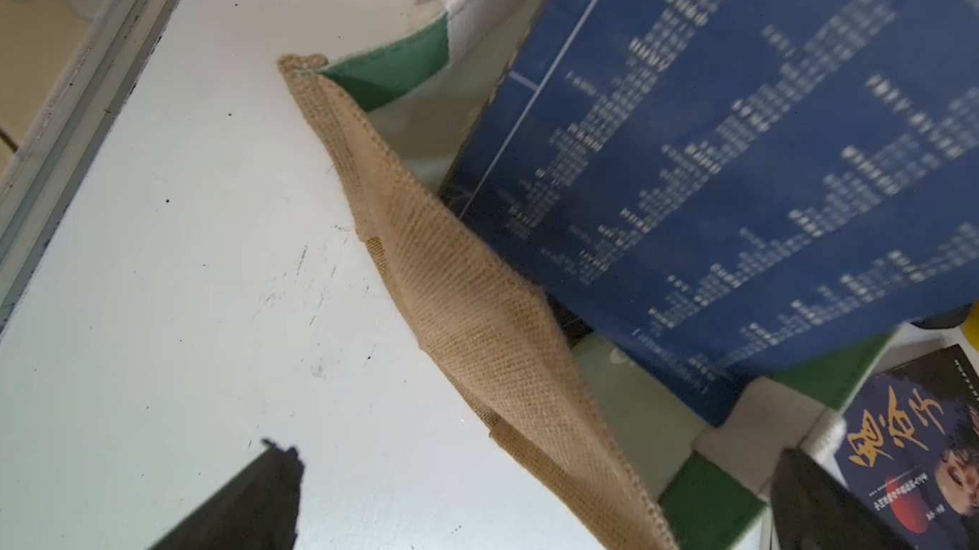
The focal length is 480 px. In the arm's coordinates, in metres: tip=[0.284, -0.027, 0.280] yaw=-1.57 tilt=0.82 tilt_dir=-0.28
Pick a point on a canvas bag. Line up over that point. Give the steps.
Canvas bag: at (393, 104)
Where the gripper would land: (428, 400)
Error right in the picture ≈ -0.036 m
Error up in the picture ≈ 0.102 m
Picture right, in the arm's axes = (cos(yaw), sin(yaw)) = (cos(-1.57), sin(-1.57)) = (0.001, -1.000)
Picture up, in the arm's axes = (-sin(yaw), cos(yaw)) = (1.000, 0.001)
Move = error right × picture right + error up × picture up = -0.036 × (0.001, -1.000) + 0.102 × (1.000, 0.001) = (0.102, 0.036) m
Target = tip + move = (0.284, -0.027) + (0.102, 0.036) = (0.386, 0.009) m
Distance to move = √(0.102² + 0.036²) = 0.108 m
Lined up before the move (within 0.02 m)? 0.108 ≥ 0.02, so no
